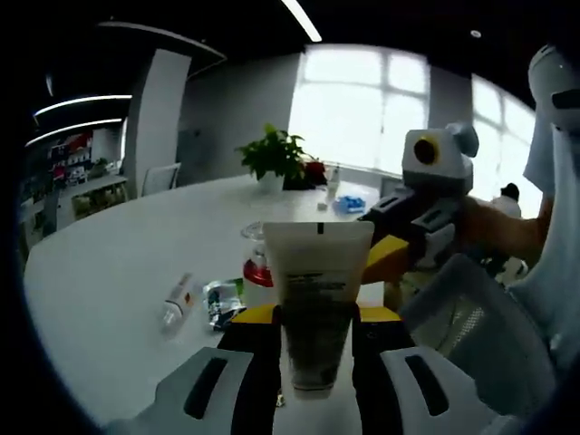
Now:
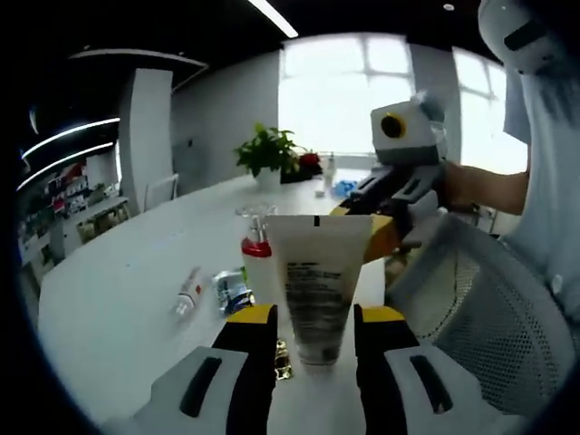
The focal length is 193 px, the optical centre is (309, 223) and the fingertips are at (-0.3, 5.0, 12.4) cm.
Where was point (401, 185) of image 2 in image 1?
[422, 212]
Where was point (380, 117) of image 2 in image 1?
[414, 140]
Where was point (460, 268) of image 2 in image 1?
[464, 309]
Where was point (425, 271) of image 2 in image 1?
[428, 307]
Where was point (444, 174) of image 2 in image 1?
[464, 210]
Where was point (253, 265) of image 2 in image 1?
[252, 287]
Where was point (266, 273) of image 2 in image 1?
[265, 297]
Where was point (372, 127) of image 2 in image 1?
[405, 148]
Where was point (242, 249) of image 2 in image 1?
[244, 272]
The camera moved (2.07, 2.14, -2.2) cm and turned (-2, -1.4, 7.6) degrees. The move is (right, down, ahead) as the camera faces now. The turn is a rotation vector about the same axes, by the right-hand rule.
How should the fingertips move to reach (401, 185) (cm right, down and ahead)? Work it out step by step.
Match in image 1: (422, 212)
Lens distortion: too large to triangulate
Depth by eye ~ 18.5 cm
Right of the camera ~ 9.8 cm
Down from the camera ~ -4.0 cm
From the fingertips = (right, down, depth) - fingertips = (9.8, -4.0, 18.5) - (-0.3, 5.0, 12.4) = (10.1, -9.0, 6.1) cm
Is that point where the fingertips would close? no
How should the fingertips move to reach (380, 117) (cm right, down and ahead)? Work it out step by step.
Match in image 1: (414, 140)
Lens distortion: too large to triangulate
Depth by eye ~ 15.9 cm
Right of the camera ~ 6.9 cm
Down from the camera ~ -10.4 cm
From the fingertips = (right, down, depth) - fingertips = (6.9, -10.4, 15.9) - (-0.3, 5.0, 12.4) = (7.2, -15.4, 3.5) cm
Is that point where the fingertips would close? no
